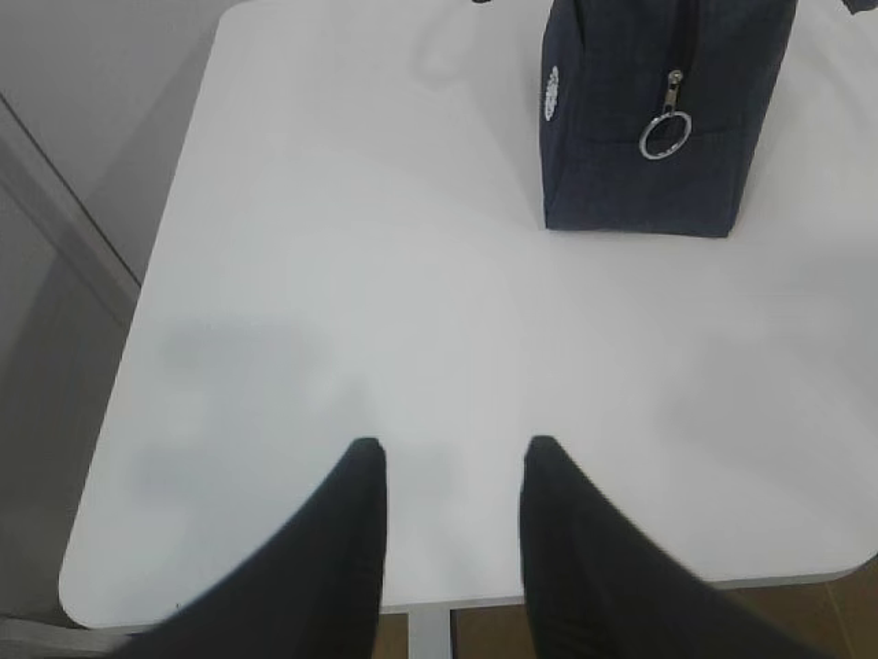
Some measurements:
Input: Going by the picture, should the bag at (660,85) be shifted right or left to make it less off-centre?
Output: Left.
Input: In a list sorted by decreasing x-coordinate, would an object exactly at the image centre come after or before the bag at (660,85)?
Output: After.
